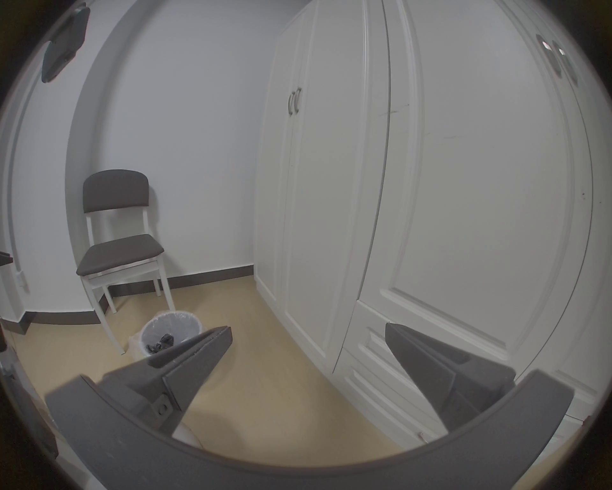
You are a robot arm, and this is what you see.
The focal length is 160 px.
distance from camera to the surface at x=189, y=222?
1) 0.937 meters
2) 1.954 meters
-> 1
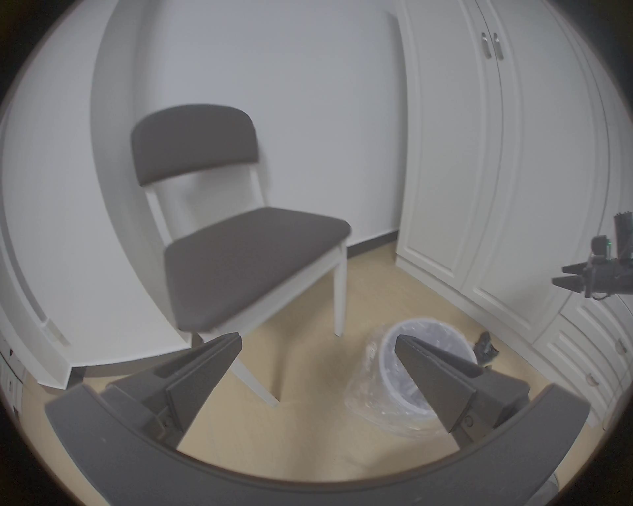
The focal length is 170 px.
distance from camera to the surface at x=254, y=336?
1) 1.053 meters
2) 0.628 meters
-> 2
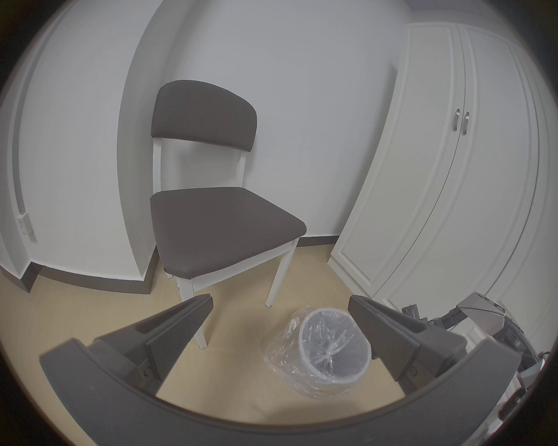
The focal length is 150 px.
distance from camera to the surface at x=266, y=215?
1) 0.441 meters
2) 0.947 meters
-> 1
